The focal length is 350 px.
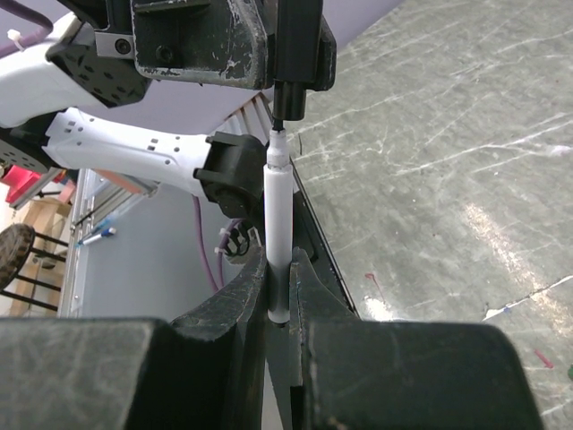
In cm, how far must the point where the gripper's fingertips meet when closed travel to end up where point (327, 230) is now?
31.7

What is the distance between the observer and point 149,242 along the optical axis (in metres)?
0.67

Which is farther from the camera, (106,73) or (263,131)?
(263,131)

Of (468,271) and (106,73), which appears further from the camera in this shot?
(468,271)

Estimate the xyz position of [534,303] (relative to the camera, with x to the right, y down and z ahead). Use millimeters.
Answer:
(212, 79, 307)

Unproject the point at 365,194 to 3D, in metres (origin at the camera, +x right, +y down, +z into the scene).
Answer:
(0.094, -0.024, 0.455)

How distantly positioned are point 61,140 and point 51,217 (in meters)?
2.02

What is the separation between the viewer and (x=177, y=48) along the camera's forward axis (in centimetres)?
13.3

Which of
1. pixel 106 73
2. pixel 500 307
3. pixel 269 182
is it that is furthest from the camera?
pixel 500 307

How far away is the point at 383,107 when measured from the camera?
50.8 centimetres

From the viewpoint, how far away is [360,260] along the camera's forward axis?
0.42m

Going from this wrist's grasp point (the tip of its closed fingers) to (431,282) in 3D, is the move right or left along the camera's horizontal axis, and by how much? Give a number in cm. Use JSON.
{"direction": "right", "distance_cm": 14.8}

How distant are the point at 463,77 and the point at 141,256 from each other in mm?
608

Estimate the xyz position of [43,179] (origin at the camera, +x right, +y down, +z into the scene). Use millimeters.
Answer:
(-804, -109, 1120)

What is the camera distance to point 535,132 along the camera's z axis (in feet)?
1.23

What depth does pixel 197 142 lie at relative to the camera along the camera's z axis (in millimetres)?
410

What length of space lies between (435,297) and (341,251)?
12.4 centimetres

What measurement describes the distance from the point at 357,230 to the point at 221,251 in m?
0.21

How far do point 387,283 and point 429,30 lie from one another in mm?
400

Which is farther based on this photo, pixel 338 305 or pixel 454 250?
pixel 454 250

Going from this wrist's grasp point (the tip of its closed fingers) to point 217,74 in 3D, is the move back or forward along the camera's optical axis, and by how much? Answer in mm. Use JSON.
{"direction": "back", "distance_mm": 44}

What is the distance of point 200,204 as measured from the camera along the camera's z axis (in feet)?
2.09

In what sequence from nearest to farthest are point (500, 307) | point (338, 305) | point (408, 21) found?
1. point (338, 305)
2. point (500, 307)
3. point (408, 21)

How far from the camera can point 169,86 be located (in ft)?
2.08

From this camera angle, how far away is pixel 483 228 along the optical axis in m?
0.36

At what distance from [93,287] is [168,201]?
0.761 feet

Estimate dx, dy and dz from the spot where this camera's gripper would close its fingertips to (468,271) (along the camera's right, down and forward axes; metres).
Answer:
(0.180, 0.040, 0.198)
